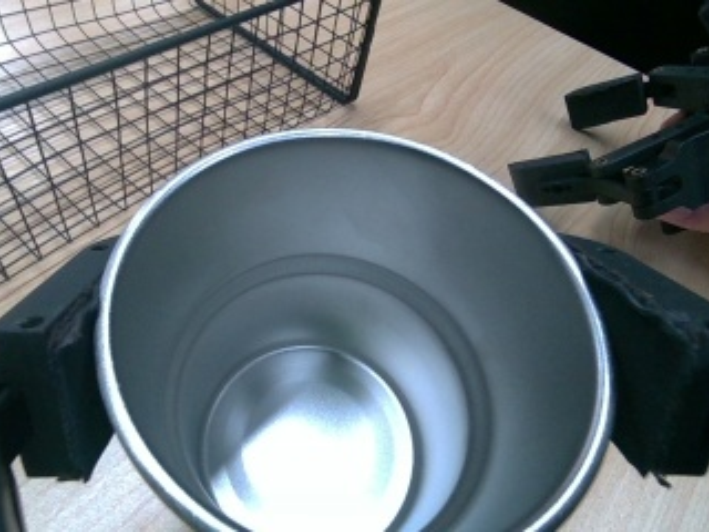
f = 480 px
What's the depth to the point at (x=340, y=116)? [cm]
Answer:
28.0 centimetres
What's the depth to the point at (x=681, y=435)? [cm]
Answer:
7.3 centimetres
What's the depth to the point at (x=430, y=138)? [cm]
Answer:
28.4 centimetres
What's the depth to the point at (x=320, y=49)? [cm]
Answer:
31.4 centimetres
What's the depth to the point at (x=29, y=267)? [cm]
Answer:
18.6 centimetres
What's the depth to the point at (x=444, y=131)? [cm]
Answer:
29.0 centimetres
